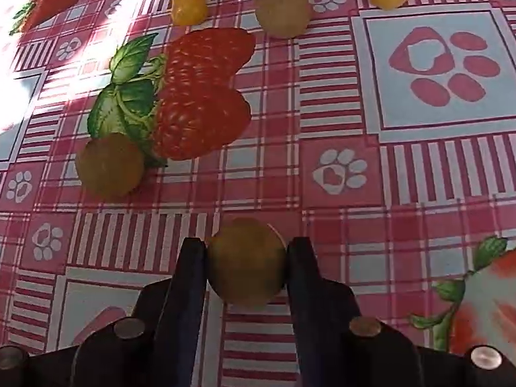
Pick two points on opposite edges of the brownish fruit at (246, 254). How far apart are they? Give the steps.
Actual size: about 2.5 cm
Endpoints: (246, 218), (246, 305)
Size in the image = 305 - 218 = 87 px
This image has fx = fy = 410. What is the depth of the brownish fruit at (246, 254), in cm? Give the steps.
Distance = focal length * actual size / size in the image = 410 * 2.5 / 87 = 11.8 cm
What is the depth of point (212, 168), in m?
0.16
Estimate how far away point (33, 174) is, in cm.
18.5
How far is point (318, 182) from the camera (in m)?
0.14
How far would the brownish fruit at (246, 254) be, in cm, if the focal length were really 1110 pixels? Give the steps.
Distance = focal length * actual size / size in the image = 1110 * 2.5 / 87 = 31.9 cm
